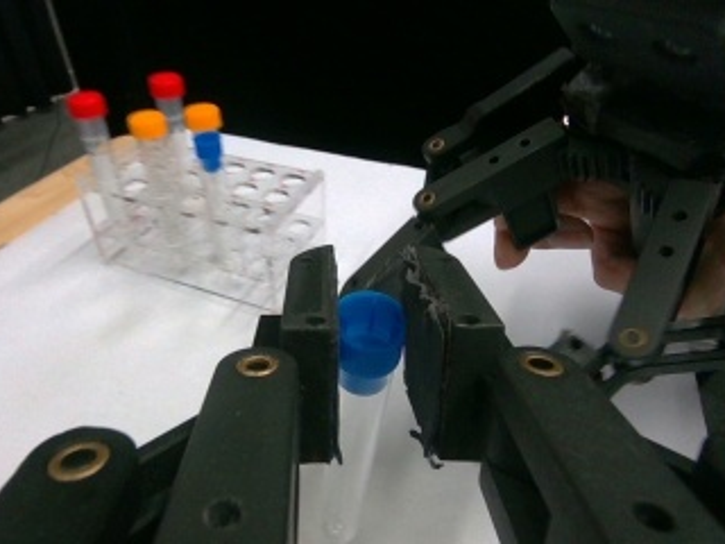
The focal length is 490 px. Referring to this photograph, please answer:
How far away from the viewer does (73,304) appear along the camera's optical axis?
0.330 metres

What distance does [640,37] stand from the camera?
0.135m

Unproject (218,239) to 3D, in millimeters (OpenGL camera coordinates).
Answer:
(-93, 21, -310)

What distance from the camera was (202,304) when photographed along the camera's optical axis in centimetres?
33.6

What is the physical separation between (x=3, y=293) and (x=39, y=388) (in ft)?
0.354

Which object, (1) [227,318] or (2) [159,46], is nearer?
(1) [227,318]

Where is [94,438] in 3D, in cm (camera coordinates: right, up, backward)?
(-3.3, -2.1, -5.8)

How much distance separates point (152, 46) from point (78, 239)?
0.903m

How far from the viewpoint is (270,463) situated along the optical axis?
5.3 centimetres

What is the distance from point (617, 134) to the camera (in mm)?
148

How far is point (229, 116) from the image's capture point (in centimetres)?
107.3

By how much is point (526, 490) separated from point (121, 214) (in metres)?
0.345

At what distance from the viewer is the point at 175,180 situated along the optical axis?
1.059ft

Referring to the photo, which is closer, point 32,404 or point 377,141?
point 32,404

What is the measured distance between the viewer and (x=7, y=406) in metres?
0.263

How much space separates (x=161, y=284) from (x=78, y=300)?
0.192 ft

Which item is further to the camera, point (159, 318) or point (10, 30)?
point (10, 30)
